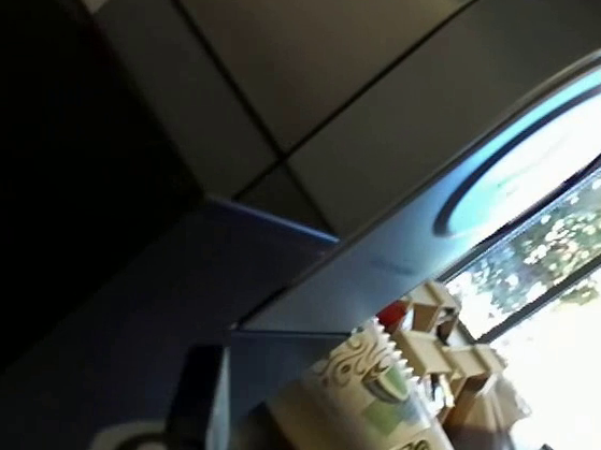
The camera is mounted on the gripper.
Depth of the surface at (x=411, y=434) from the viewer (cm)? About 60.0 cm from the camera.
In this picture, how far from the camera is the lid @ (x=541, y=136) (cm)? The camera is 25.7 cm from the lid @ (x=541, y=136).
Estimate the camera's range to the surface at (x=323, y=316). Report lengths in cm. It's about 29.1 cm away.
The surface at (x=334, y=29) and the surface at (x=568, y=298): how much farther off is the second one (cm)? 290.6 cm farther.
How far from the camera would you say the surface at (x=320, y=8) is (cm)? 24.5 cm, roughly.
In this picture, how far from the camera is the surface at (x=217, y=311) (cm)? About 22.5 cm from the camera.
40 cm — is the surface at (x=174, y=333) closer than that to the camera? yes
